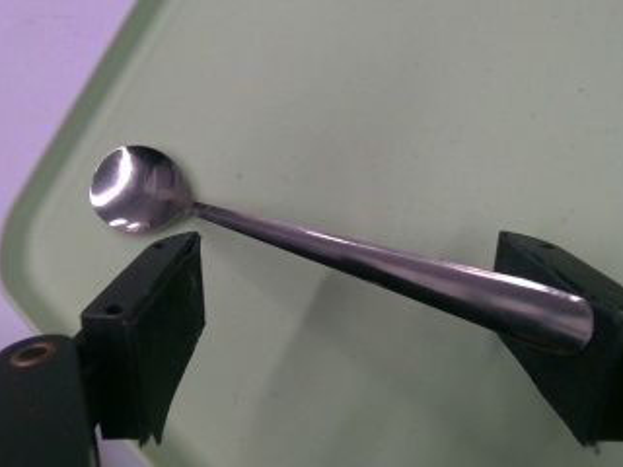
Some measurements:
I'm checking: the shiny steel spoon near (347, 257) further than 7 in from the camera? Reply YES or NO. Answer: NO.
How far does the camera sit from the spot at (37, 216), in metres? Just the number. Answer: 0.200
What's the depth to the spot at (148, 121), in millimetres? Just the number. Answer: 189
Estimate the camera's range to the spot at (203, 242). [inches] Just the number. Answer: 6.2
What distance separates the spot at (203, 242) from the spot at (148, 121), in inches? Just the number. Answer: 2.8
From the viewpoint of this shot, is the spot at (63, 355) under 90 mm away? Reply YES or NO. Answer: YES.
